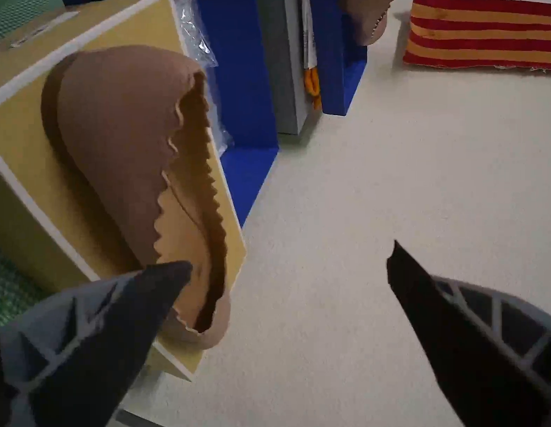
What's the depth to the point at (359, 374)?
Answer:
about 35.1cm
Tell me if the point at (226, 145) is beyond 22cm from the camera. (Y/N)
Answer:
Y
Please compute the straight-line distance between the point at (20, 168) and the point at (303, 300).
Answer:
about 33.9cm
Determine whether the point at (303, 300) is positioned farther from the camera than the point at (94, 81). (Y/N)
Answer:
Y
